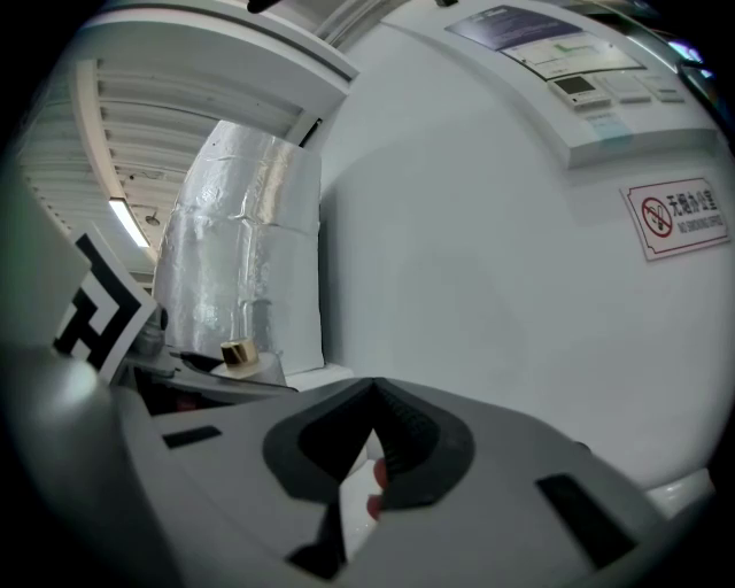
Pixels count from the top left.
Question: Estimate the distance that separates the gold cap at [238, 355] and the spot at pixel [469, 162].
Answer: The distance of the gold cap at [238, 355] from the spot at pixel [469, 162] is about 45.2 centimetres.

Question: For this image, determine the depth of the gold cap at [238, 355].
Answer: The gold cap at [238, 355] appears at a camera distance of 11.5 centimetres.

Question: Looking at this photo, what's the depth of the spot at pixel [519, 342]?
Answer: In camera coordinates, the spot at pixel [519, 342] has a depth of 20.2 centimetres.

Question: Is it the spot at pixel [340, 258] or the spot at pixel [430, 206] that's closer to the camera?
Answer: Of the spot at pixel [340, 258] and the spot at pixel [430, 206], nearest the camera position is the spot at pixel [430, 206].

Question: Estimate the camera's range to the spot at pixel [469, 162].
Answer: The range from the camera to the spot at pixel [469, 162] is 26.4 centimetres.

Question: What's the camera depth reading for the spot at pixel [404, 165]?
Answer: From the viewpoint of this photo, the spot at pixel [404, 165] is 37.1 centimetres away.

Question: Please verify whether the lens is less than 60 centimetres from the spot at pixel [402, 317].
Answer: yes

